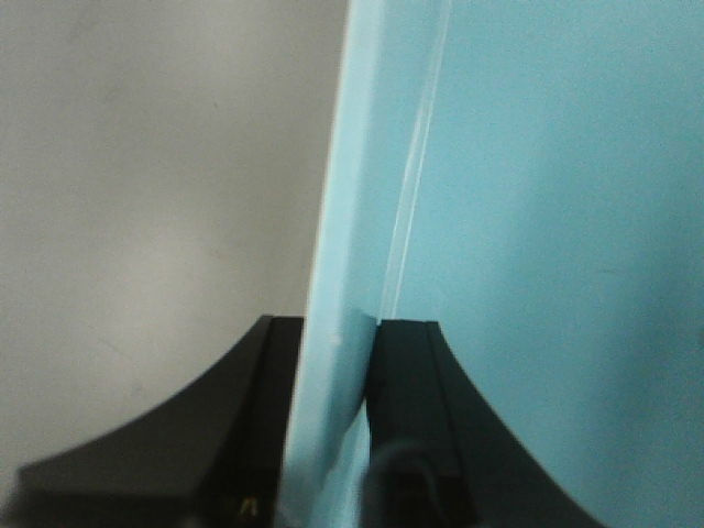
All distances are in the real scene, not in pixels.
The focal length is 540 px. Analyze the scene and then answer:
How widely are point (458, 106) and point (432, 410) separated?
172mm

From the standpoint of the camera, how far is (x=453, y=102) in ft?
0.757

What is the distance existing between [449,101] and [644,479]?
0.163m

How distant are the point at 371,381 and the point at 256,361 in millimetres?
22

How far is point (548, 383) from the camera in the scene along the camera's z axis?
0.210m

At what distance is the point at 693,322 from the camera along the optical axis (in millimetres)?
197

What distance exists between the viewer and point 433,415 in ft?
0.272

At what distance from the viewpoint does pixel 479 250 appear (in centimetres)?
22.4

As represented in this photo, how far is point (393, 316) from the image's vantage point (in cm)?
22.8

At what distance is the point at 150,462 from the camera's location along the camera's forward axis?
63 millimetres

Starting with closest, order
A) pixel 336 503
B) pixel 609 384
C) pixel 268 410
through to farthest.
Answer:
pixel 268 410, pixel 336 503, pixel 609 384

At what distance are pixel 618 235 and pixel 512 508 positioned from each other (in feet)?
0.552

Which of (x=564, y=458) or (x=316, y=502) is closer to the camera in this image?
(x=316, y=502)

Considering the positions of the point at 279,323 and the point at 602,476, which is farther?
the point at 602,476

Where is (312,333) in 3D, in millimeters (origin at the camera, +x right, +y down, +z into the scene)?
(-4, 15, 83)

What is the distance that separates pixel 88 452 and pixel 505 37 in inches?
8.22

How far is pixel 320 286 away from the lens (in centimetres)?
9.0

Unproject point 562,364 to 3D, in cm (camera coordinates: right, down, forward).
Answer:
(8.5, 4.8, 20.8)

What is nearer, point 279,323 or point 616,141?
point 279,323

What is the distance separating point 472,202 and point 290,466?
6.64 inches

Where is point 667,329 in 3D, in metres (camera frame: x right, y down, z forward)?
(0.120, 0.033, 0.200)

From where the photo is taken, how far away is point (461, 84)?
0.747 feet

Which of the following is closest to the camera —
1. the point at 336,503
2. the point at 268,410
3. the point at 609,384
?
the point at 268,410
